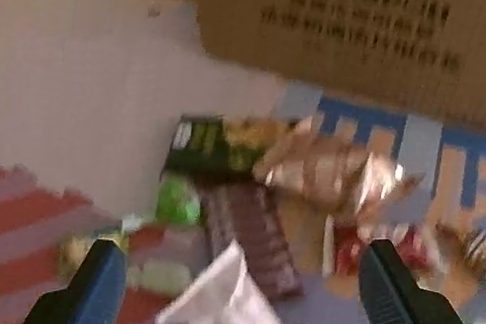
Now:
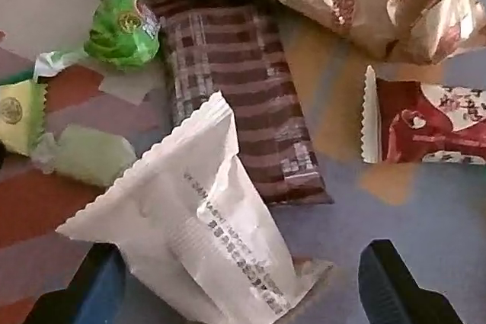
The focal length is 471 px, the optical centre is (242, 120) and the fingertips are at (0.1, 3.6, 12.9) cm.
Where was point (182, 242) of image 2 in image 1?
[222, 320]
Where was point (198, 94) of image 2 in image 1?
[226, 241]
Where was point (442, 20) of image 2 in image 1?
[364, 190]
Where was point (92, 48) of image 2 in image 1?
[159, 215]
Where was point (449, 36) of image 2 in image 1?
[371, 198]
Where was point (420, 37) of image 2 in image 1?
[353, 200]
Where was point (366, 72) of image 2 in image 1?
[326, 221]
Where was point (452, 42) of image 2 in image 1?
[374, 201]
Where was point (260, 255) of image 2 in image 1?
out of view
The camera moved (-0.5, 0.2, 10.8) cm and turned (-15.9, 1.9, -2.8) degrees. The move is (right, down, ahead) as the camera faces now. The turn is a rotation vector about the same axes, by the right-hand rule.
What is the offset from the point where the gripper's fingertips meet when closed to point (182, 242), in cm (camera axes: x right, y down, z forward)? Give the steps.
Same point in image 1: (222, 320)
Lens distortion: too large to triangulate
Estimated depth ≈ 10.3 cm
Right of the camera = (x - centre x) × depth / focal length = (182 - 242) × 10.3 / 471 = -1.3 cm
Down from the camera = (y - centre y) × depth / focal length = (242 - 120) × 10.3 / 471 = 2.7 cm
Offset = (right, down, depth) - fingertips = (-1.3, 2.7, 10.3) - (0.1, 3.6, 12.9) = (-1.4, -0.9, -2.6) cm
Between the fingers? maybe
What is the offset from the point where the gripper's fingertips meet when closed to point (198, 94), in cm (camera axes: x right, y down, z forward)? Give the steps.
Same point in image 1: (226, 241)
Lens distortion: too large to triangulate
Estimated depth ≈ 15.2 cm
Right of the camera = (x - centre x) × depth / focal length = (198 - 242) × 15.2 / 471 = -1.4 cm
Down from the camera = (y - centre y) × depth / focal length = (94 - 120) × 15.2 / 471 = -0.8 cm
Offset = (right, down, depth) - fingertips = (-1.4, -0.8, 15.2) - (0.1, 3.6, 12.9) = (-1.5, -4.4, 2.3) cm
Between the fingers? no
